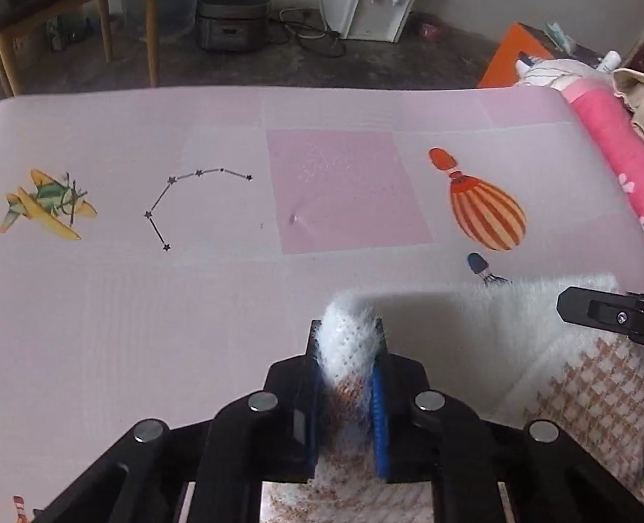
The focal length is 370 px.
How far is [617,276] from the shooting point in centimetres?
22.6

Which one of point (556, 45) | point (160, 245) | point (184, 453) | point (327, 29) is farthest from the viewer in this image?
point (327, 29)

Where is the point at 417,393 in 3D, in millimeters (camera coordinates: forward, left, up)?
(83, -22, -32)

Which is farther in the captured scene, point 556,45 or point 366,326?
point 556,45

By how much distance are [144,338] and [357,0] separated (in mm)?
1320

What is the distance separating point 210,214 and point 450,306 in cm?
13.7

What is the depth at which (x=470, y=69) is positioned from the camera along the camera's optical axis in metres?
1.33

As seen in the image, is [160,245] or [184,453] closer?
[184,453]

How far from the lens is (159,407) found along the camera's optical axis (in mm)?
151

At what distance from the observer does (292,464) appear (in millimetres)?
71

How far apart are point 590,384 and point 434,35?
1.61 metres

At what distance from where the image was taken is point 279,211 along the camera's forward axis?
214 millimetres

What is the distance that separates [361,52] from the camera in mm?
1183

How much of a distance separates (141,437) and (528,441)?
83 mm

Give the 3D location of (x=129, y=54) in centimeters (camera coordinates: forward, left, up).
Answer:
(94.7, 63.8, 65.1)

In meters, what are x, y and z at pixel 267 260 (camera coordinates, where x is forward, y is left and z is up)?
(0.199, 0.029, 0.001)

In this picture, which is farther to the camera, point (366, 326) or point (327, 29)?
point (327, 29)

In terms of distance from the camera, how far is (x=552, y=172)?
10.41 inches

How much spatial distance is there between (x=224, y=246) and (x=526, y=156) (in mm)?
250

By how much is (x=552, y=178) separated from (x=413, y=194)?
13.4 centimetres

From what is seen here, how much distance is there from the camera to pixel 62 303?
6.24 inches

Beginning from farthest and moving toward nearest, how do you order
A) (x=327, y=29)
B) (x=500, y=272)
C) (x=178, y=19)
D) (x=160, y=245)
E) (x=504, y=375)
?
(x=327, y=29) → (x=178, y=19) → (x=500, y=272) → (x=160, y=245) → (x=504, y=375)

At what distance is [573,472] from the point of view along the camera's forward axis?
0.05m
